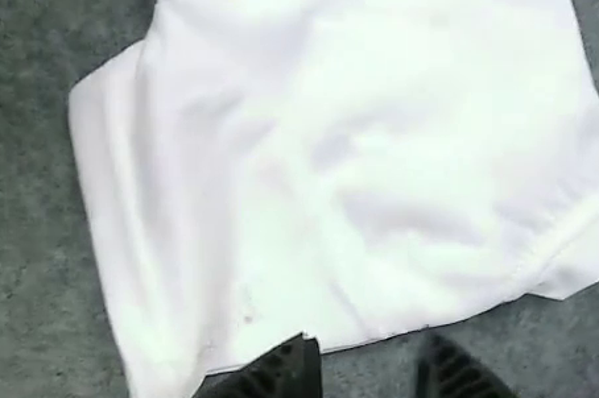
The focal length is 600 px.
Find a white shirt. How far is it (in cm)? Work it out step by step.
Location: (366, 165)
Edges: (87, 212), (587, 65)
Size in pixels = √((587 − 87)² + (212 − 65)²) = 521 px
Physical size ≈ 21.4 cm
Distance = focal length × physical size ÷ size in pixels = 600 × 21.4 ÷ 521 = 24.6 cm
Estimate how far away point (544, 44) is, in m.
0.257
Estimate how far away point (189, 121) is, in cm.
21.1
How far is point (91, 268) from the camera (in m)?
0.204
